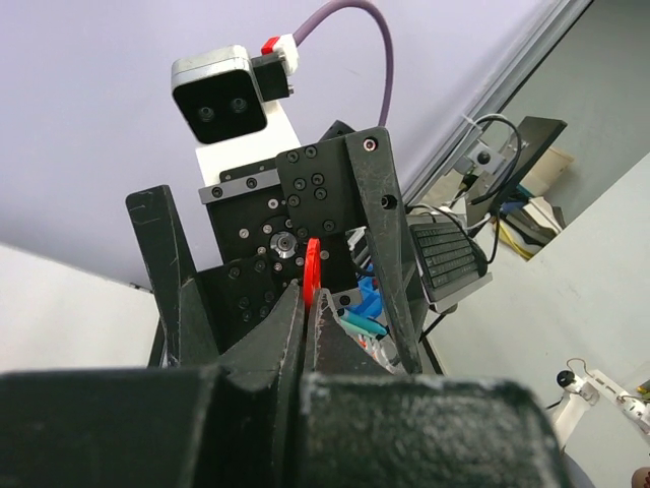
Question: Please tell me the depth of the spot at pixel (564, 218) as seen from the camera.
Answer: Estimated at 2546 mm.

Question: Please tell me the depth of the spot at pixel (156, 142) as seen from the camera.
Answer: Estimated at 668 mm.

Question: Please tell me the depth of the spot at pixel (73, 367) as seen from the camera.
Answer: Estimated at 602 mm.

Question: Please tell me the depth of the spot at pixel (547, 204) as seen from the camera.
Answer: Estimated at 2645 mm.

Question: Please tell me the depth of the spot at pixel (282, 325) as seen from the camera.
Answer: Estimated at 102 mm.

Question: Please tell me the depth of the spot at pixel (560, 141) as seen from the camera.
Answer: Estimated at 2776 mm.

